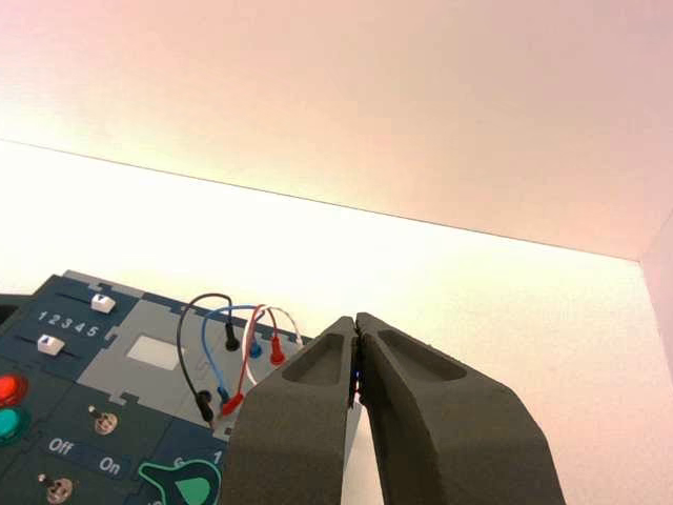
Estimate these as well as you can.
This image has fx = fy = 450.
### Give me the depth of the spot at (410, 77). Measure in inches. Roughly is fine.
Approximately 21 in.

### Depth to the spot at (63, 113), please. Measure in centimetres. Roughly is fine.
71 cm or so.

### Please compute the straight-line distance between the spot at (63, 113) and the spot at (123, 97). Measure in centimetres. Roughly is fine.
~13 cm

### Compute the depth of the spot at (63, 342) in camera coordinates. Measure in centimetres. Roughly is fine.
41 cm.

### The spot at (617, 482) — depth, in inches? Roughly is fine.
Depth: 16 in.

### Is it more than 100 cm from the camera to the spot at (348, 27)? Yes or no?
No

